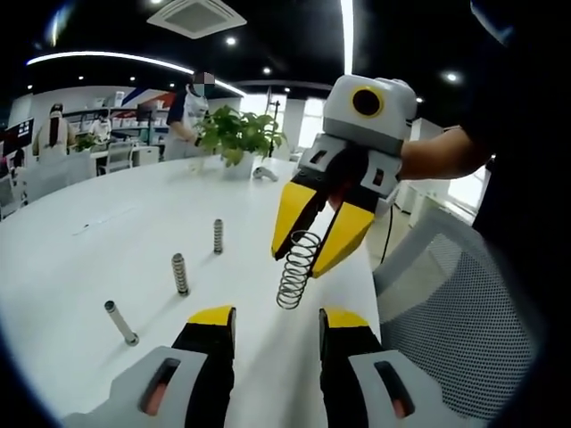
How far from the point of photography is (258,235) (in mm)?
368

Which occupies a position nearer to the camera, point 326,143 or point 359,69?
point 326,143

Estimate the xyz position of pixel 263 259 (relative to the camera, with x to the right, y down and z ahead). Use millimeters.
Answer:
(-31, 62, 299)

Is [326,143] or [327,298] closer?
[326,143]

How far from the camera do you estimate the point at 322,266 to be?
0.292 feet

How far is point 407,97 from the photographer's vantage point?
11.5 centimetres

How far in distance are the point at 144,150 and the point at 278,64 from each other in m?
3.378

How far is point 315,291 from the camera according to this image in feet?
0.811

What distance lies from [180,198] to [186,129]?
94.7 centimetres

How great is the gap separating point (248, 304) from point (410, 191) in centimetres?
492.6

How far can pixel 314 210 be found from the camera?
0.397 feet

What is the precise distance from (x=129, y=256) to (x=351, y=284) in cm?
35.5

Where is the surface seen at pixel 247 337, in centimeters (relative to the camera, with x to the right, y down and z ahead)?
(-3.6, 11.9, 16.4)

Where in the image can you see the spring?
[297,267]

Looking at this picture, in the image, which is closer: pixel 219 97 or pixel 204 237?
pixel 204 237

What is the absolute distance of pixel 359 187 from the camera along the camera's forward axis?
0.392ft

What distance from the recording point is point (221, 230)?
0.281 metres

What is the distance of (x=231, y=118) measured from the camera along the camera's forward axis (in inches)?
27.60
